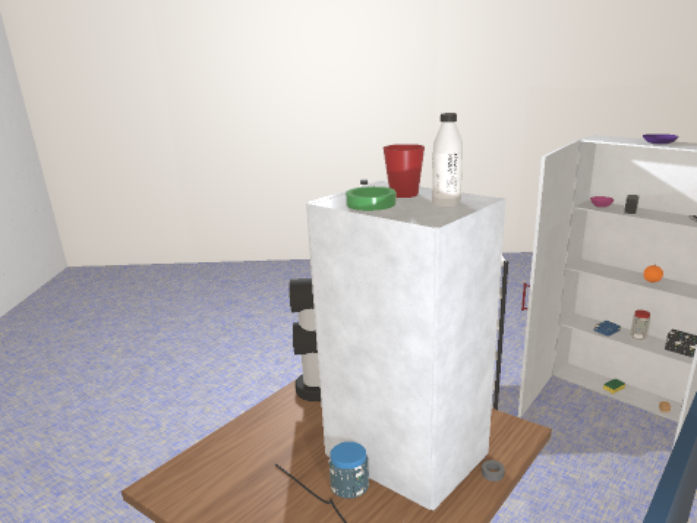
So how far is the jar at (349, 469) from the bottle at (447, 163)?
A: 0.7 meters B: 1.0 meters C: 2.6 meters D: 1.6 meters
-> A
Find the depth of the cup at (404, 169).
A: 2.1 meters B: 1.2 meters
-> B
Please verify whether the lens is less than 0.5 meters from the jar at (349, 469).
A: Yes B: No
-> B
